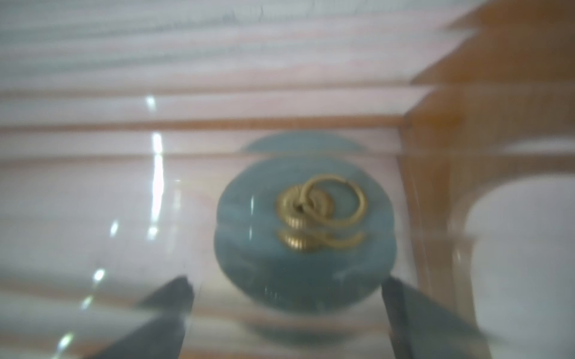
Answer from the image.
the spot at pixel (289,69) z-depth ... 22.7 centimeters
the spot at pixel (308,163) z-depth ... 18.5 centimeters
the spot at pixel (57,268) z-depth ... 18.3 centimeters
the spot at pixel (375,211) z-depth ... 16.9 centimeters
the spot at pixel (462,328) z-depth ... 13.2 centimeters
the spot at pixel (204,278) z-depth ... 16.8 centimeters
